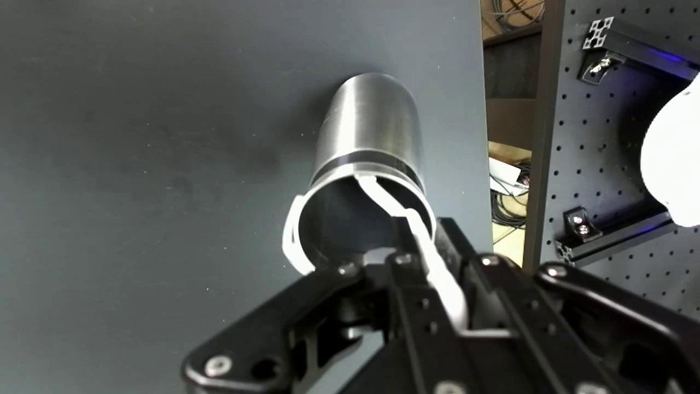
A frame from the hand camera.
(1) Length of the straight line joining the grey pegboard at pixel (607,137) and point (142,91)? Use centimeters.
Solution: 52.9 cm
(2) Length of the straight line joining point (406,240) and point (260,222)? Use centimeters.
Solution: 34.3 cm
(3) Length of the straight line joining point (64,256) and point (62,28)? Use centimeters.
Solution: 24.1 cm
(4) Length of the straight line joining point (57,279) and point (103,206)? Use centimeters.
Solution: 10.3 cm
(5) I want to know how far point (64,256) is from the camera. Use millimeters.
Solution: 447 mm
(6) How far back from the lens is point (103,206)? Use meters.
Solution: 0.438 m
